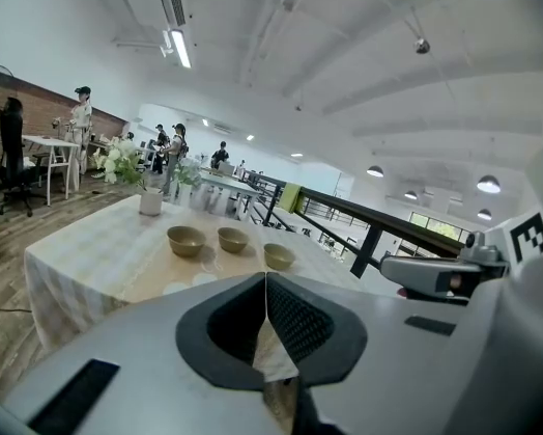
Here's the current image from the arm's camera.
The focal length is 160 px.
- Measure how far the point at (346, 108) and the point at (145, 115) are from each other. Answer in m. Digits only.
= 4.617
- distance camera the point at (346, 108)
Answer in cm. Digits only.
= 276.2
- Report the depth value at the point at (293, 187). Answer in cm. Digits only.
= 142.1
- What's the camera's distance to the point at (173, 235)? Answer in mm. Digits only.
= 381
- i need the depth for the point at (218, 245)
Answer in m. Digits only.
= 0.498
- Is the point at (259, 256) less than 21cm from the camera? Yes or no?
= No
